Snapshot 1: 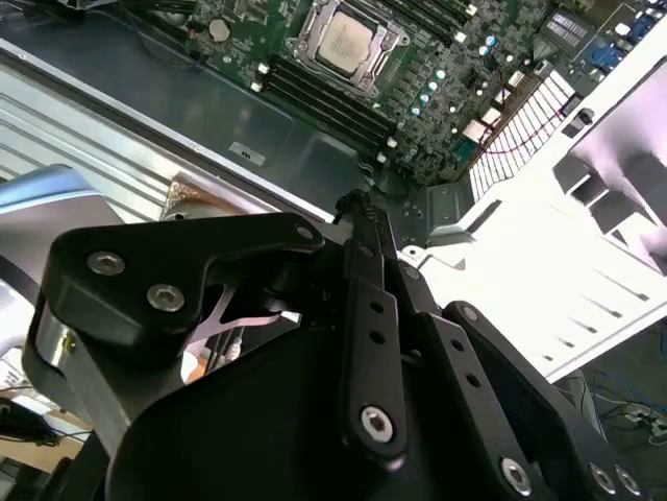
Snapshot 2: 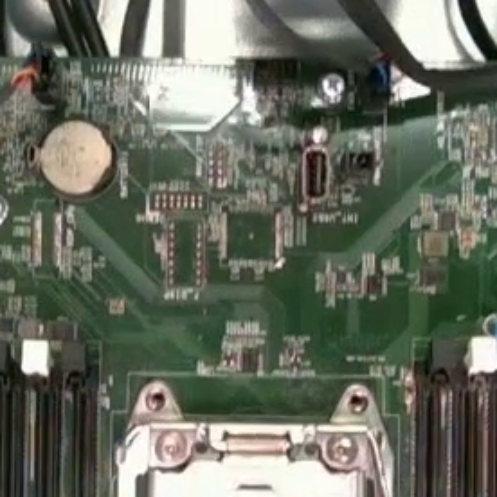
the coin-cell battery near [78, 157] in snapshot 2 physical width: 0.9 in
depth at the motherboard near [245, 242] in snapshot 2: 8.0 in
